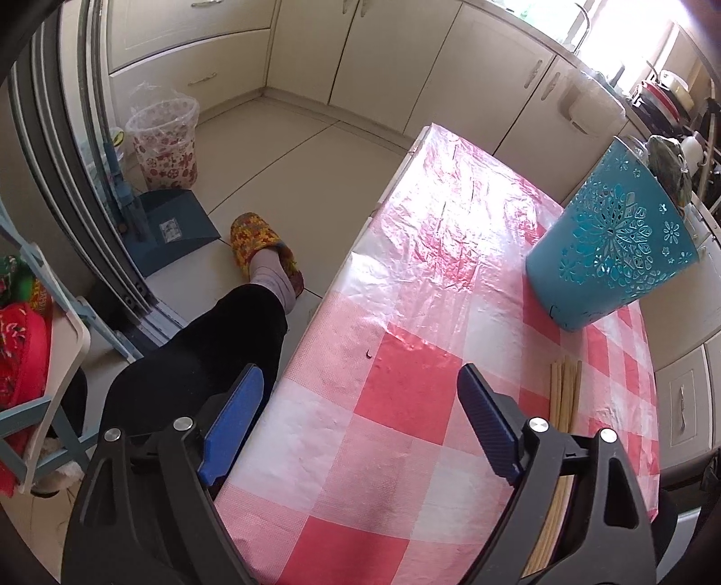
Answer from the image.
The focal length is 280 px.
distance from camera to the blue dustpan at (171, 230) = 604 mm
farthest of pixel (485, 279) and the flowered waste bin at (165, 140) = the flowered waste bin at (165, 140)
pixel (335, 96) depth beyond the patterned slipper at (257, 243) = 435 mm
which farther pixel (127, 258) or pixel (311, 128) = pixel (311, 128)
